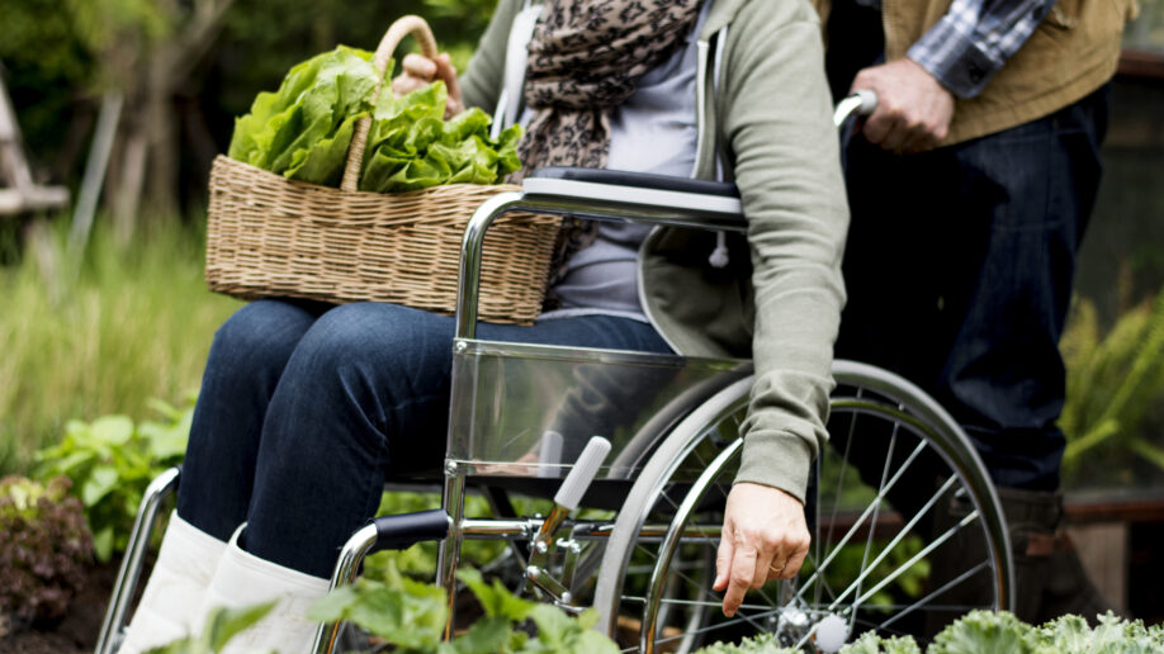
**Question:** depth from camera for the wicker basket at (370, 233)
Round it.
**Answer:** approx. 2.1m

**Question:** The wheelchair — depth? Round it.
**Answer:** approx. 2.1m

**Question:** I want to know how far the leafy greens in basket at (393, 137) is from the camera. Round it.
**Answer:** approx. 2.1m

